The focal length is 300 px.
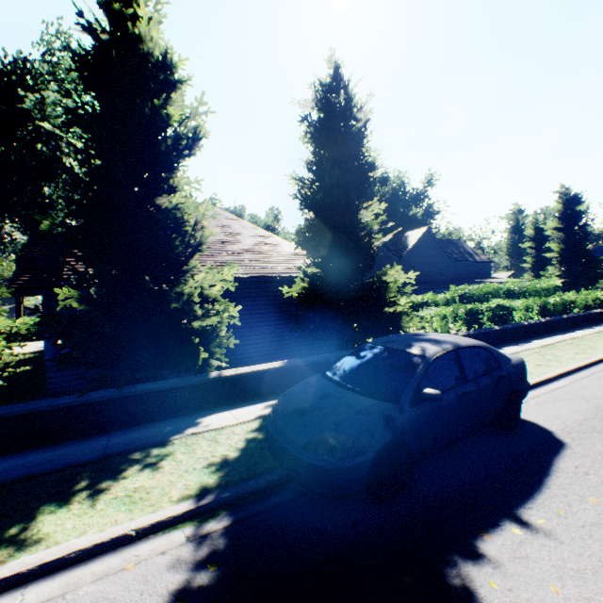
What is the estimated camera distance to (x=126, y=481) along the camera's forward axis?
4.12 m

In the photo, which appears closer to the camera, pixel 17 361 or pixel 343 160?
pixel 343 160

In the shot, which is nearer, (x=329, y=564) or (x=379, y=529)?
(x=329, y=564)

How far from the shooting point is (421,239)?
4038 cm

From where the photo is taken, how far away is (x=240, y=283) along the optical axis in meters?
11.6

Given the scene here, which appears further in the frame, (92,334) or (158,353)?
(158,353)

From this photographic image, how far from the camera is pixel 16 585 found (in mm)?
2754

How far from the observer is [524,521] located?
10.3ft

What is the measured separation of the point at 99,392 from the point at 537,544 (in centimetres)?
707

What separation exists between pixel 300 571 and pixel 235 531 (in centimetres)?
88

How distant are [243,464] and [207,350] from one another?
3474 millimetres

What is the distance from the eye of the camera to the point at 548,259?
56656 mm

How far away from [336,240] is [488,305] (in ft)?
28.2

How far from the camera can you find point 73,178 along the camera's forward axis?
720 cm

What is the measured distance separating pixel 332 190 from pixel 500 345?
951 cm

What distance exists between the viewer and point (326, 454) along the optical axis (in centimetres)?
346

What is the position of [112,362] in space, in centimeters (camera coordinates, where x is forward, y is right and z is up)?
(793, -497, -160)

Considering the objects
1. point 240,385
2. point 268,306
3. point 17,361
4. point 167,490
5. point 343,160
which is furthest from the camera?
point 17,361

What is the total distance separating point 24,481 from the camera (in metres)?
4.26

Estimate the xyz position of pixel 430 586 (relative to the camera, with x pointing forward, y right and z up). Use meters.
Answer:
(2.51, 1.07, -2.38)

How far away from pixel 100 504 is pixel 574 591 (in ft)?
15.7

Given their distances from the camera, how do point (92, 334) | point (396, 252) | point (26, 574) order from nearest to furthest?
point (26, 574)
point (92, 334)
point (396, 252)

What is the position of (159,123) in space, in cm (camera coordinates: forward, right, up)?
(677, -318, 399)
